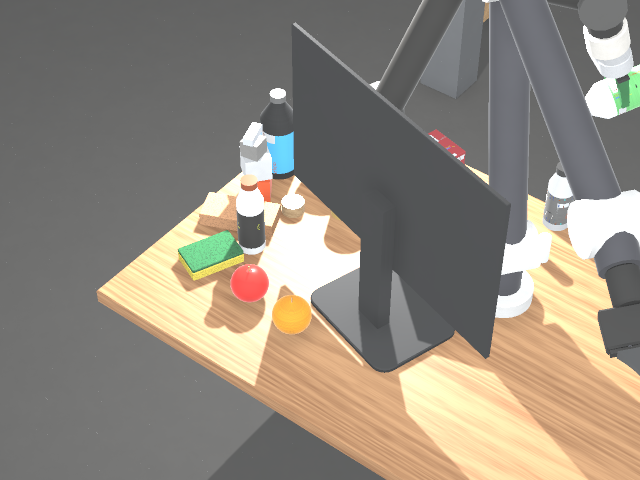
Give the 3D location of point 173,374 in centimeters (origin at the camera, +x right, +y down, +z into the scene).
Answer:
(-34.7, 31.9, 307.5)

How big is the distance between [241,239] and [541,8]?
28.34 inches

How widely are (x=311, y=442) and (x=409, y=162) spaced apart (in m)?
1.165

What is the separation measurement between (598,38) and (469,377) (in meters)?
0.607

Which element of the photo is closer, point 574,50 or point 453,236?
point 453,236

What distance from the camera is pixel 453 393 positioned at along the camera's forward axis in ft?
6.929

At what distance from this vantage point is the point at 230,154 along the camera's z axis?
3.646m

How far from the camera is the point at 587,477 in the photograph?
1.995 m

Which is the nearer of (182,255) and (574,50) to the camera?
(182,255)

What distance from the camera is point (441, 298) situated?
2.022 meters

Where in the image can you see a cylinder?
(545, 245)

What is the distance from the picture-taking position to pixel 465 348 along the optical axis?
2.181 m

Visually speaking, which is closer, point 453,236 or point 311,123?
point 453,236

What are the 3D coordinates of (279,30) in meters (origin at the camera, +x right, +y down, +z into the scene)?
(-0.127, -0.658, 4.072)

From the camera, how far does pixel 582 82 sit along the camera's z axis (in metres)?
3.885

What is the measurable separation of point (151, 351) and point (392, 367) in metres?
1.120

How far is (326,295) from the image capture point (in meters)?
2.254

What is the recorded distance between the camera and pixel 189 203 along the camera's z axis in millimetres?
3501
